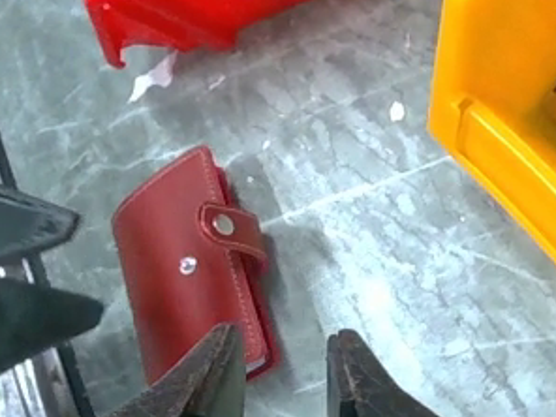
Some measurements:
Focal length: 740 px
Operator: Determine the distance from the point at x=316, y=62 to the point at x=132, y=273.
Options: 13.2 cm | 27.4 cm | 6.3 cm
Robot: 13.2 cm
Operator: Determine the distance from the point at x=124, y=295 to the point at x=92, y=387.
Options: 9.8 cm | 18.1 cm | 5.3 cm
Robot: 5.3 cm
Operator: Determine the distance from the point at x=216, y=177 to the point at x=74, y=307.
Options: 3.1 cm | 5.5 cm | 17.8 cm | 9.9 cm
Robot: 9.9 cm
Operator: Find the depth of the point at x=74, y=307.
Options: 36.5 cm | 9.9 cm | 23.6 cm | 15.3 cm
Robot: 36.5 cm
